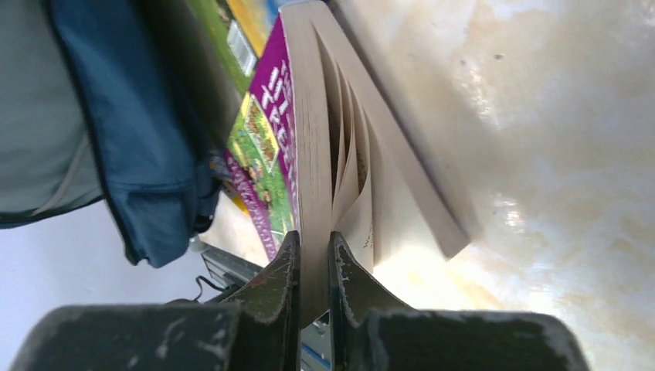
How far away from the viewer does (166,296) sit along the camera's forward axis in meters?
0.788

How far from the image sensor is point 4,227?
0.352 meters

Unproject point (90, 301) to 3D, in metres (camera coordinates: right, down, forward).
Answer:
(-0.510, 0.243, 0.710)

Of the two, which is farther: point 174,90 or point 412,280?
point 174,90

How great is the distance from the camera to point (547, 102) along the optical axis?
105 mm

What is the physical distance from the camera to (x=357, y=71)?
0.145 meters

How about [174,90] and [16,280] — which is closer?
[174,90]

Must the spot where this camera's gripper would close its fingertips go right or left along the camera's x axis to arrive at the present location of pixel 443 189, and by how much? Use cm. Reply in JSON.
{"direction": "right", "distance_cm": 5.7}

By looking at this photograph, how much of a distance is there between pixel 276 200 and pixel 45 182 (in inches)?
12.73

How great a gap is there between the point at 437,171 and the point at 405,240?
0.117 ft

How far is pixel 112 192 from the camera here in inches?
10.45

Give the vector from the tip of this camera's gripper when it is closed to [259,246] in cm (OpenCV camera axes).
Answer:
(-8.1, 5.3, 27.1)

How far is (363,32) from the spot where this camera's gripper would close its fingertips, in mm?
95

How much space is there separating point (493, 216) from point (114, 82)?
10.19 inches

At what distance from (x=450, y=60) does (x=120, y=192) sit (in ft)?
0.846

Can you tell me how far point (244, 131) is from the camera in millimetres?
227

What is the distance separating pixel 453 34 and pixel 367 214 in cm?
7.9

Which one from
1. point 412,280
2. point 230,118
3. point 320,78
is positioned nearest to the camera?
point 320,78

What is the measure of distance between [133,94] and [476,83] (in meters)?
0.236

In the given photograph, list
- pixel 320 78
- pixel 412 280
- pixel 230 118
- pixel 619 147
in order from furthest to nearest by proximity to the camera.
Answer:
pixel 230 118 > pixel 412 280 > pixel 320 78 > pixel 619 147

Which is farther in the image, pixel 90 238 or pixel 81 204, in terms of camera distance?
pixel 90 238

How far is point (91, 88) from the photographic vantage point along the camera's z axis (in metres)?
0.235

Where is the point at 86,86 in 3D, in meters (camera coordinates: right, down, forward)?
(-0.171, -0.072, 0.234)

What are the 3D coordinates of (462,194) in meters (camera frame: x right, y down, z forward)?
(0.059, 0.003, 0.146)

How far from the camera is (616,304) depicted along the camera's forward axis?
4.41 inches

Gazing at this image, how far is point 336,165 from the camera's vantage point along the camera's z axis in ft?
0.446

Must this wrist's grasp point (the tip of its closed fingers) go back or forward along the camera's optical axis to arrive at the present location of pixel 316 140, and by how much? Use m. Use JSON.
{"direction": "back", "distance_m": 0.023}
